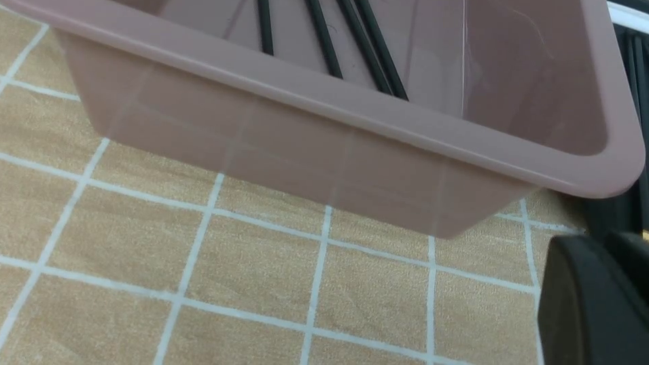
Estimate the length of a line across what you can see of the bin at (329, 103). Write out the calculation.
Physical size ~ 21.0 cm
Edge pixels: (66, 56), (620, 56)
Apparent size = 620 - 66 = 554 px
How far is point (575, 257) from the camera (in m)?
0.10
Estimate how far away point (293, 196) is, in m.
0.26
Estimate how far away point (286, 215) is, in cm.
25.7
